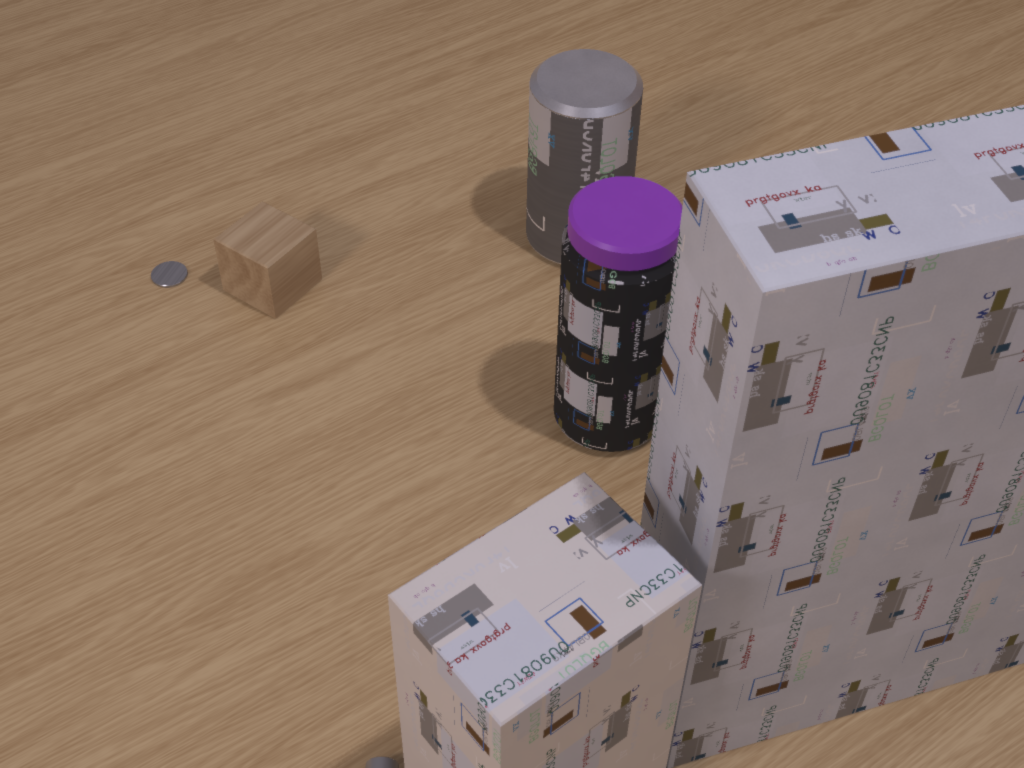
the can @ (x=577, y=136) distance from lens:
79.4 cm.
line length the coin @ (x=169, y=274) to the can @ (x=577, y=136):
27.0 cm.
lens-to-coin @ (x=169, y=274) distance:
86.3 cm.
